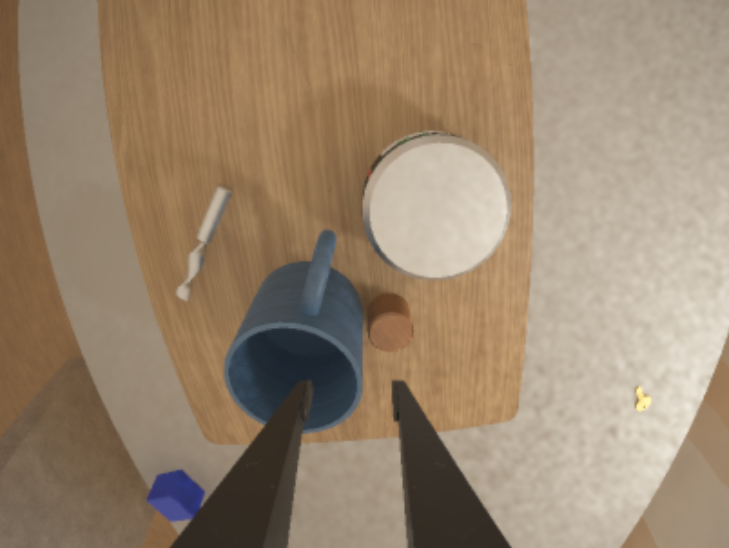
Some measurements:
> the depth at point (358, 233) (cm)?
26.5 centimeters.
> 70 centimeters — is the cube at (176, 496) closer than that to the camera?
Yes.
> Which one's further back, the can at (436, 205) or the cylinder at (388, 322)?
The cylinder.
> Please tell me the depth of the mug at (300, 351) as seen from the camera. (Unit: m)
0.296 meters.
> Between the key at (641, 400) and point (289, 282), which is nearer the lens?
Point (289, 282).
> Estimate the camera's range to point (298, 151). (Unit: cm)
24.4 centimeters.
